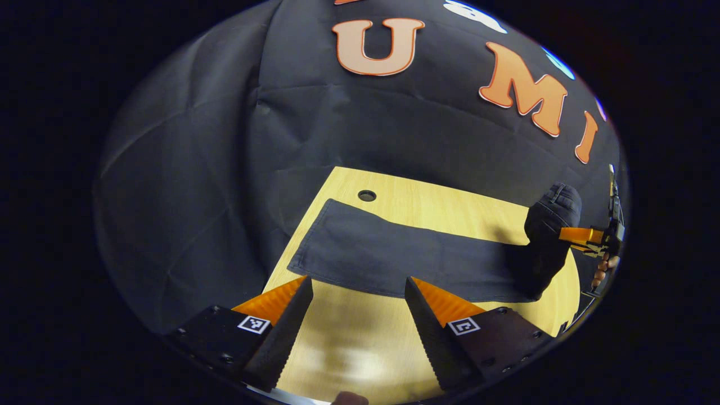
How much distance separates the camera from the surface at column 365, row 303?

It's about 24.7 cm away.

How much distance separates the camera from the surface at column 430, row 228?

It's about 38.8 cm away.

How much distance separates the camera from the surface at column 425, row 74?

It's about 27.5 cm away.

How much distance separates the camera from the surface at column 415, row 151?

It's about 42.9 cm away.

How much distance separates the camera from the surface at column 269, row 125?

It's about 44.3 cm away.

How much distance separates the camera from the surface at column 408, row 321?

It's about 22.1 cm away.

